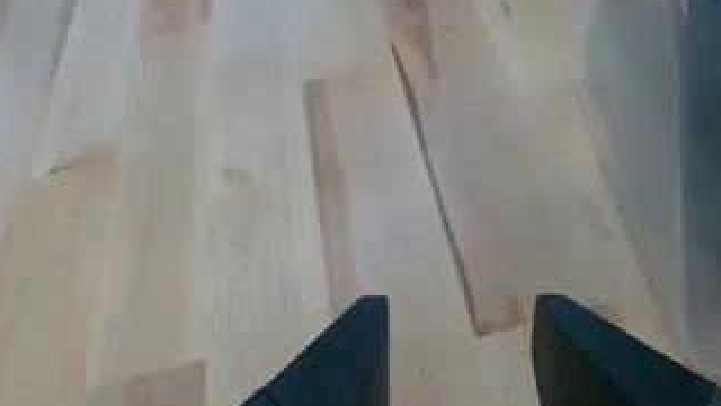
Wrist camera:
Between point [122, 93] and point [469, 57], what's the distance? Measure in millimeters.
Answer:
Straight line: 174 millimeters.
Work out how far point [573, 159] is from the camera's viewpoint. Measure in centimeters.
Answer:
It's 26.7 centimeters away.
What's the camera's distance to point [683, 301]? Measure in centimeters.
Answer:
It's roughly 19.5 centimeters from the lens.
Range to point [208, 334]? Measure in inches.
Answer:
Approximately 10.0 inches.
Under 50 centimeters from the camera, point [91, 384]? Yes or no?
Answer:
Yes
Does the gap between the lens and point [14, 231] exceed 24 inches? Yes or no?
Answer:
No
